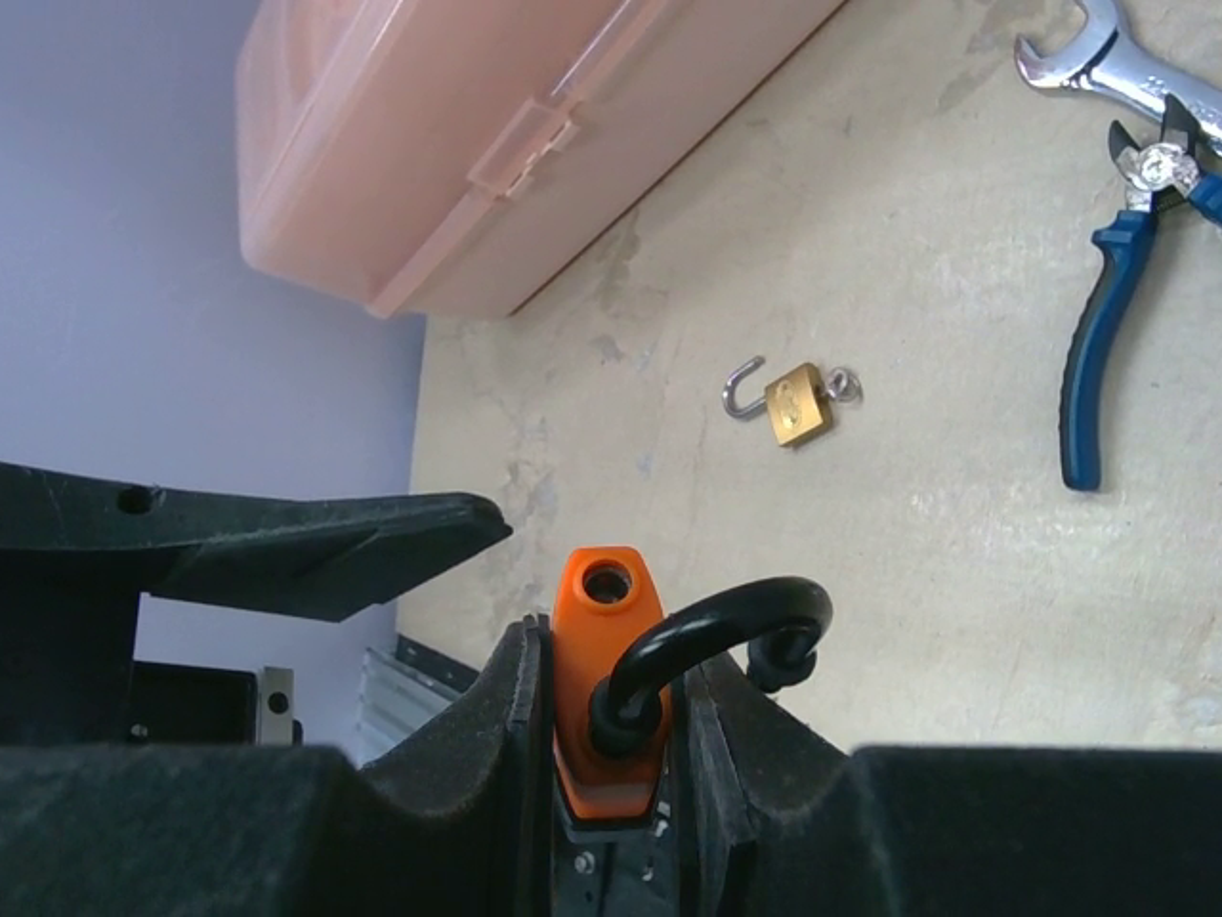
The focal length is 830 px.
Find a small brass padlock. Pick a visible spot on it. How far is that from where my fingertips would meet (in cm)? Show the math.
Where the fingertips would meet: pixel (619, 617), depth ≈ 14.8 cm
Small brass padlock: pixel (797, 396), depth ≈ 44.2 cm
Ahead = object depth - fingertip depth = 44.2 - 14.8 = 29.4 cm
Right of the fingertips ≈ 9.1 cm
Down from the fingertips ≈ -6.5 cm
Straight-line distance = √(ahead² + right² + down²) = √(29.4² + 9.1² + (-6.5)²) = 31.5 cm
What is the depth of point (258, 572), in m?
0.193
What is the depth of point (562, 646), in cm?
12.3
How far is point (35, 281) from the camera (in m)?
0.628
